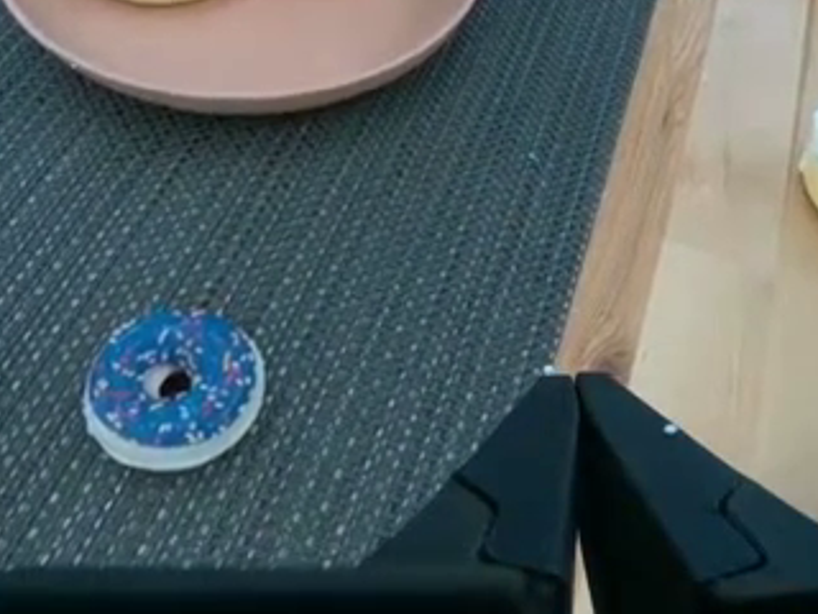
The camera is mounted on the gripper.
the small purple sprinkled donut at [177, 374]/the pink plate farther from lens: the pink plate
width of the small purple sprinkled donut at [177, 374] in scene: 0.049 metres
